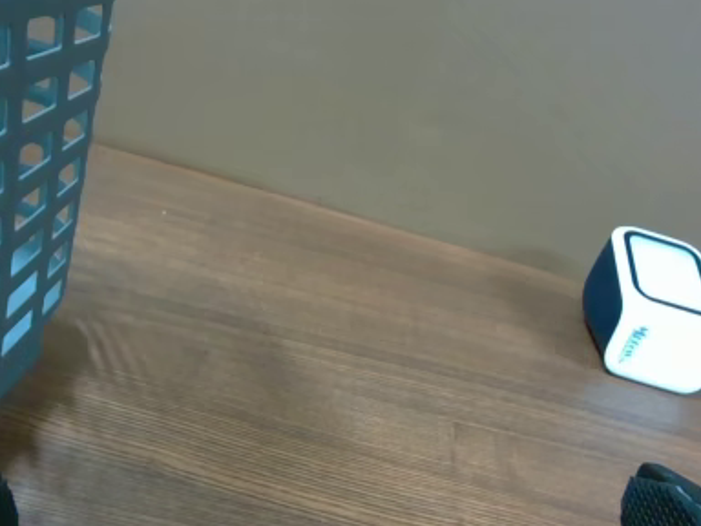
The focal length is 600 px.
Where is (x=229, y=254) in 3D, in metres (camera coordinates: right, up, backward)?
(-0.101, 0.007, -0.488)

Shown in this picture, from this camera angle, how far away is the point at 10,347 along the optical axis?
0.884ft

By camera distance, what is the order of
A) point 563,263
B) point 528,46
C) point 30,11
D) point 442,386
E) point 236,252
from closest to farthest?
point 30,11 < point 442,386 < point 236,252 < point 528,46 < point 563,263

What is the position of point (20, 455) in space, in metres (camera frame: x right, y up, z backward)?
(-0.158, -0.092, -0.272)

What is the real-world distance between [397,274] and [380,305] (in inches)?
2.48

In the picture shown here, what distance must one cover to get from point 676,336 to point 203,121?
46.8cm

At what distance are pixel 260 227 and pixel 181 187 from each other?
95 mm

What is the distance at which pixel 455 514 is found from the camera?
0.315m

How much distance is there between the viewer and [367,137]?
59.3 cm

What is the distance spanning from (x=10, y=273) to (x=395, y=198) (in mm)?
428

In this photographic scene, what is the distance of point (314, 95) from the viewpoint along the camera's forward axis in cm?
57.9

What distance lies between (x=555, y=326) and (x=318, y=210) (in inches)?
10.03

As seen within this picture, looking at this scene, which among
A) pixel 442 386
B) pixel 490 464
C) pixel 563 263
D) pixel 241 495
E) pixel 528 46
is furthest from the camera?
pixel 563 263

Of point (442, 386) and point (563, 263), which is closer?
point (442, 386)

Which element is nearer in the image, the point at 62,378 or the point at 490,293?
the point at 62,378

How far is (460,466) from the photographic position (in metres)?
0.348

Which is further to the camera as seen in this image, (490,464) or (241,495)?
(490,464)

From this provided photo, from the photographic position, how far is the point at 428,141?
589 mm

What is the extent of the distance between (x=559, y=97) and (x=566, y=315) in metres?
0.201

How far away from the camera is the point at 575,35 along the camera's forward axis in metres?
0.536

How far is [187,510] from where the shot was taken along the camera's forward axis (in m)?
0.272

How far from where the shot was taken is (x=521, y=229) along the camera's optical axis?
0.622 m

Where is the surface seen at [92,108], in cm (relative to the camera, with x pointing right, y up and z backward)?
(-12.2, 7.3, -27.6)
